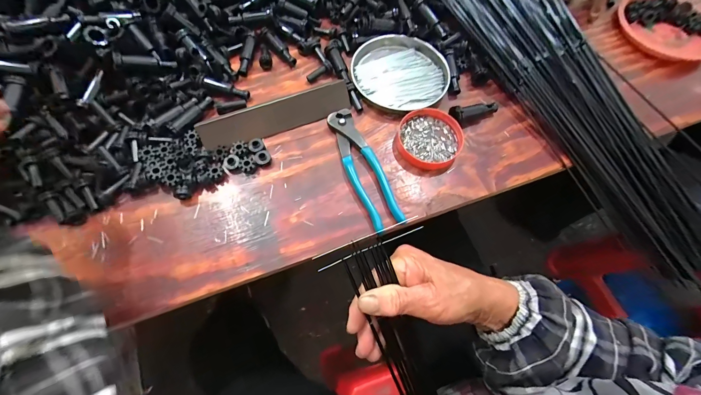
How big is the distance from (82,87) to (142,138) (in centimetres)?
10.3

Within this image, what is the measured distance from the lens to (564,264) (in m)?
1.101

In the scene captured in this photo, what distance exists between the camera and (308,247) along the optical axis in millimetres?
329

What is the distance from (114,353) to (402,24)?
1.134 meters

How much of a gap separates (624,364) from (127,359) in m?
1.169

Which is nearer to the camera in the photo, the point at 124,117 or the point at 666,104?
the point at 124,117

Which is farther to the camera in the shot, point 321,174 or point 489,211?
point 489,211

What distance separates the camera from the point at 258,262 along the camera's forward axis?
317mm

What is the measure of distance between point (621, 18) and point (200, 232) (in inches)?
29.38

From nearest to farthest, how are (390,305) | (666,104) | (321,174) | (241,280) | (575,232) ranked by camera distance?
(390,305) < (241,280) < (321,174) < (666,104) < (575,232)

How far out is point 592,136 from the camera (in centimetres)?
38.7

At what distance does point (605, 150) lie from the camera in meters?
0.378

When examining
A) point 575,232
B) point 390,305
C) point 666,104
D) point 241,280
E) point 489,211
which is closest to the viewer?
point 390,305

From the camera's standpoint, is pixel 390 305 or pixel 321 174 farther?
pixel 321 174

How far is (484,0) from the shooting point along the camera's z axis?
0.438 metres

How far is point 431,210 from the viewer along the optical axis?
13.87 inches

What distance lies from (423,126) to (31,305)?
15.84 inches

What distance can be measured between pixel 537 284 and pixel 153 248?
387mm

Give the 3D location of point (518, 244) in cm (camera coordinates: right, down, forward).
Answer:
(68.7, 19.1, 122.2)

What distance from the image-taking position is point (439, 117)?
38.7cm

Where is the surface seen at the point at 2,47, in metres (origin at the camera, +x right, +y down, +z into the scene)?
(-0.405, -0.175, 0.347)

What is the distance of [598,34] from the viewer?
1.835ft

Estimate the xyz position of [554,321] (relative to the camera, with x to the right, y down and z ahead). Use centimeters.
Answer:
(17.4, 10.6, 25.5)
